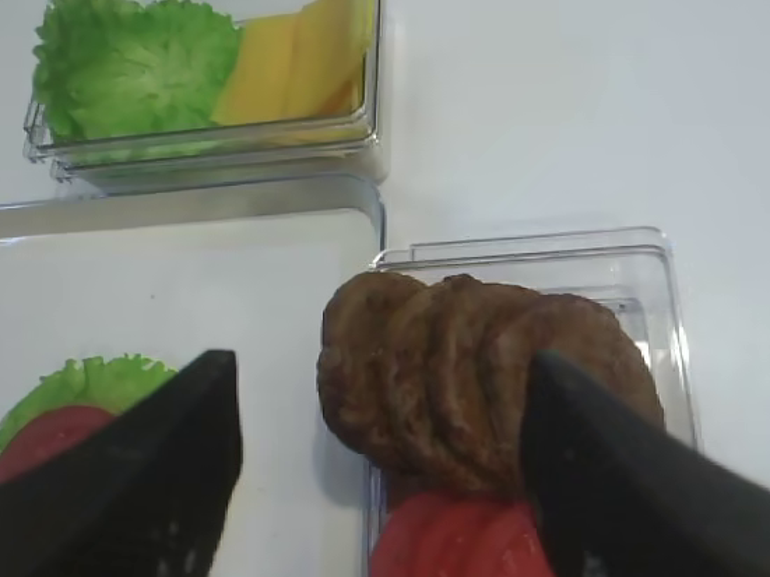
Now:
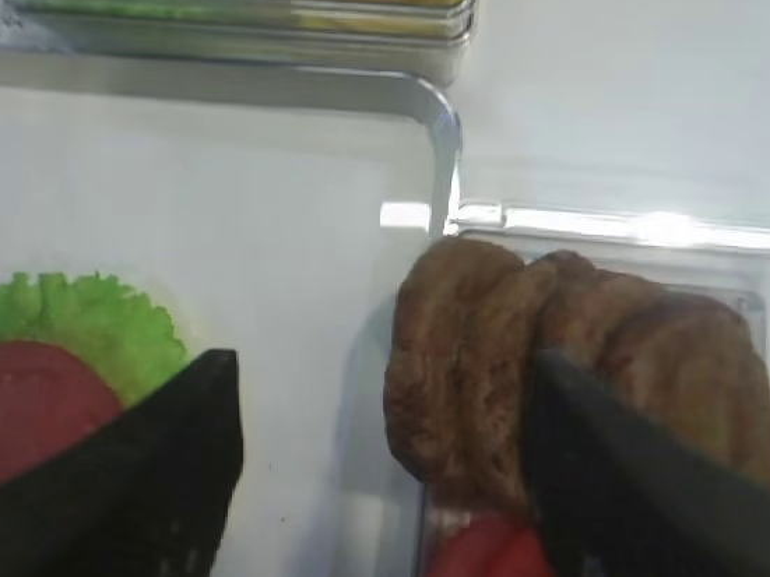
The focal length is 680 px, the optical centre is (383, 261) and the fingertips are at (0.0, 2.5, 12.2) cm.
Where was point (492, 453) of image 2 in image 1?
[404, 420]
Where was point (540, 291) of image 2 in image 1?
[435, 300]
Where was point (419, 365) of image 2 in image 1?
[339, 354]
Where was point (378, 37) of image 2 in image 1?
[312, 147]
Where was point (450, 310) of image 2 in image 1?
[364, 318]
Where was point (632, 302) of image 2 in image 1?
[508, 301]
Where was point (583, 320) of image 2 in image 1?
[465, 315]
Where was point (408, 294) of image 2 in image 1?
[330, 308]
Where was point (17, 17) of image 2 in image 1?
[67, 175]
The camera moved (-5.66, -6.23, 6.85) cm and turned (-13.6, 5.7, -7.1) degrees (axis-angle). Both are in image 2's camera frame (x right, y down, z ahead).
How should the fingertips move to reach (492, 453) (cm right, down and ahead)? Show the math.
Match in image 1: (404, 420)
Lens distortion: small
Corrected for the turn = (404, 420) rotated by (13.6, -5.7, 7.1) degrees = (327, 253)
Disparity in y = 253 - 453 = -200 px
Pixels from centre = 253 - 261 = -8 px
Depth = (focal length * move down - pixels from centre * move ahead) / disparity = (680 * (-6.23) - (-8) * 6.85) / (-200) = (-4236.4 - (-54.8)) / (-200) = -4181.6 / (-200) = 20.9 cm
Right of the camera = (x - centre x) * depth / focal length = (492 - 383) * 20.9 / 680 = 3.4 cm
Down from the camera = (y - centre y) * depth / focal length = (453 - 261) * 20.9 / 680 = 5.9 cm
Offset = (right, down, depth) - fingertips = (3.4, 5.9, 20.9) - (0.0, 2.5, 12.2) = (3.4, 3.4, 8.7) cm
Between the fingers? no
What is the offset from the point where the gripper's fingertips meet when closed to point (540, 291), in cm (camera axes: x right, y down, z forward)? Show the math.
Match in image 1: (435, 300)
Lens distortion: small
Corrected for the turn = (435, 300) rotated by (13.6, -5.7, 7.1) degrees = (372, 140)
Disparity in x = 372 - 540 = -168 px
Pixels from centre = 372 - 383 = -11 px
Depth = (focal length * move right - pixels from centre * move ahead) / disparity = (680 * (-5.66) - (-11) * 6.85) / (-168) = (-3848.8 - (-75.35)) / (-168) = -3773.45 / (-168) = 22.5 cm
Right of the camera = (x - centre x) * depth / focal length = (540 - 383) * 22.5 / 680 = 5.2 cm
Down from the camera = (y - centre y) * depth / focal length = (291 - 261) * 22.5 / 680 = 1.0 cm
Offset = (right, down, depth) - fingertips = (5.2, 1.0, 22.5) - (0.0, 2.5, 12.2) = (5.2, -1.5, 10.3) cm
Between the fingers? no
